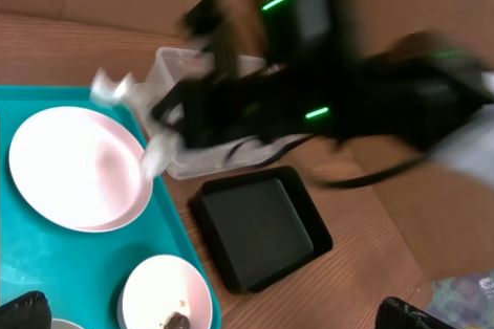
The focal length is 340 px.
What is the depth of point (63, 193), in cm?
42.9
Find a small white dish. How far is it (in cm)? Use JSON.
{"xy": [77, 153], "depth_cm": 46.5}
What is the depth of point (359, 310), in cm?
68.8
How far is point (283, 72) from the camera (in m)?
0.267
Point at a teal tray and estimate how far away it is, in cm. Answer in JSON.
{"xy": [69, 263], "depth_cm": 40.1}
